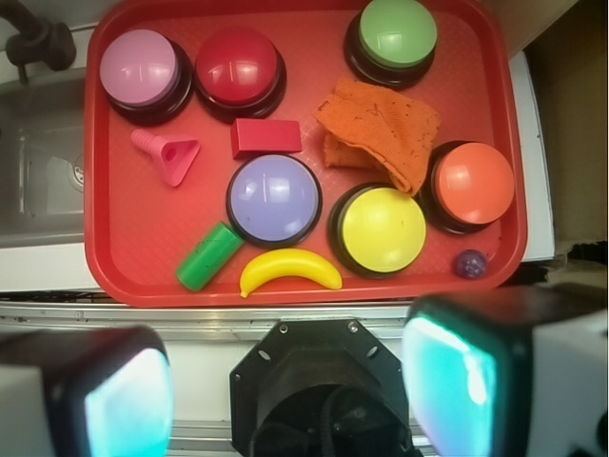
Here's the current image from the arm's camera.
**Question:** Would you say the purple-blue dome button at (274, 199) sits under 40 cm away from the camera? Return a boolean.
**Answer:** True

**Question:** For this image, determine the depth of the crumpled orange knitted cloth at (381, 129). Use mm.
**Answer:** Depth: 257 mm.

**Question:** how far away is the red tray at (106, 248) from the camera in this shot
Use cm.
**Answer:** Depth: 28.0 cm.

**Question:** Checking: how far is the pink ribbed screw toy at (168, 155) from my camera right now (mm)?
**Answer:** About 271 mm.

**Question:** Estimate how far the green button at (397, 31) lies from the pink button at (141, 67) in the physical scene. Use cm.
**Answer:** About 22.8 cm apart.

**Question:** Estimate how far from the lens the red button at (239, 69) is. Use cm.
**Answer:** 26.2 cm.

